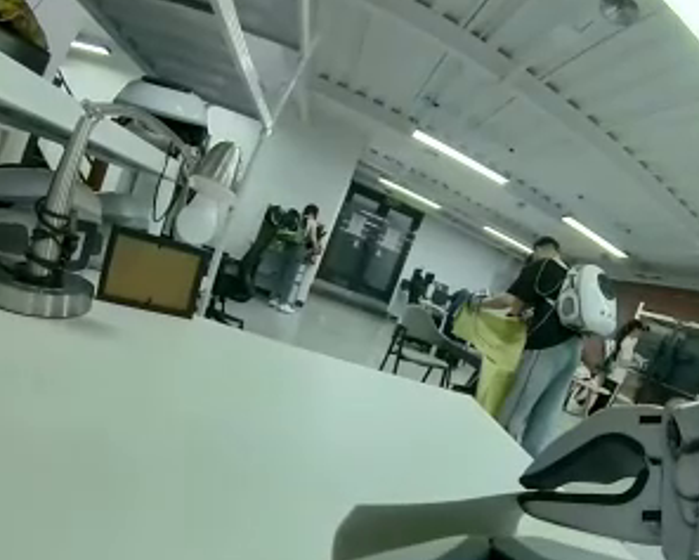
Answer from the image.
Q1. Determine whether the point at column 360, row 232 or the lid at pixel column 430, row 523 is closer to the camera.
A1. The lid at pixel column 430, row 523.

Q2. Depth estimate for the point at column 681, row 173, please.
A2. 2.35 m.

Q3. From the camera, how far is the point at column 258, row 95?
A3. 1.50 m.

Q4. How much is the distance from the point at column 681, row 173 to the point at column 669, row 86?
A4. 1.15 m.

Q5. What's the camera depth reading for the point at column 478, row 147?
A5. 4.31 m.

